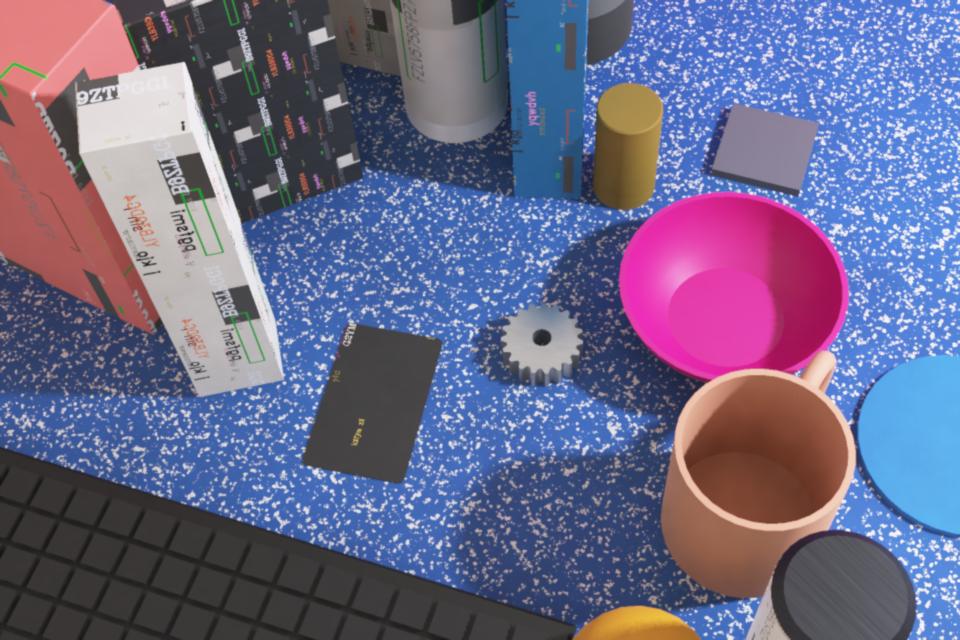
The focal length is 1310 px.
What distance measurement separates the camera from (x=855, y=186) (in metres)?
0.742

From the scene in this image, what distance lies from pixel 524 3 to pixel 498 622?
289 millimetres

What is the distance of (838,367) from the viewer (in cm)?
68.3

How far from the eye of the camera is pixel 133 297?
0.679 m

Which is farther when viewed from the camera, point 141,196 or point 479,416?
point 479,416

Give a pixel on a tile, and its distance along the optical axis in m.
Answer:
(765, 149), 0.750 m

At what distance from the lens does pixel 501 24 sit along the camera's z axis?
717 mm

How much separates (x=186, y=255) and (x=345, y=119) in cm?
16.2

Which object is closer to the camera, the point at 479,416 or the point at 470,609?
the point at 470,609

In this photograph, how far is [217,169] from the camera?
579 millimetres

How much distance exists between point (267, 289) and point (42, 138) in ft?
0.590

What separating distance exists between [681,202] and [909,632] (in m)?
0.285

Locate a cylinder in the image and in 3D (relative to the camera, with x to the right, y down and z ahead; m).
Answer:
(626, 145), at (0.077, -0.092, 0.691)

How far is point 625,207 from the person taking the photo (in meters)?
0.738

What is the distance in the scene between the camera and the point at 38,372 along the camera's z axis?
2.309 feet

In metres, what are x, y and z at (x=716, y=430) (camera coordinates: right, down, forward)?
(0.114, 0.053, 0.630)

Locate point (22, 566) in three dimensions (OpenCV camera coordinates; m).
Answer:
(-0.220, 0.118, 0.629)

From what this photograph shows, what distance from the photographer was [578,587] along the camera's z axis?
2.060 ft

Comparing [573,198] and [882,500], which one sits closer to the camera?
[882,500]
